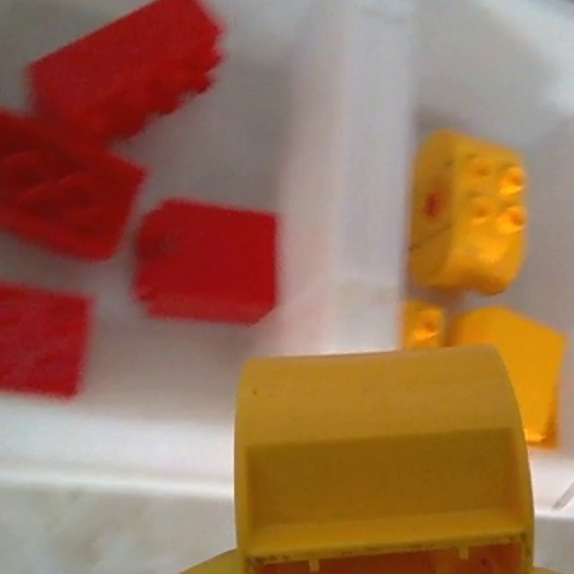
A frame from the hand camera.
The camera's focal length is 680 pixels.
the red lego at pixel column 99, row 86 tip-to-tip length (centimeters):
6.4
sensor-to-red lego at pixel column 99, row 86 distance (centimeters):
20.5
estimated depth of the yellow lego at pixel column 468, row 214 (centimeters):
24.8
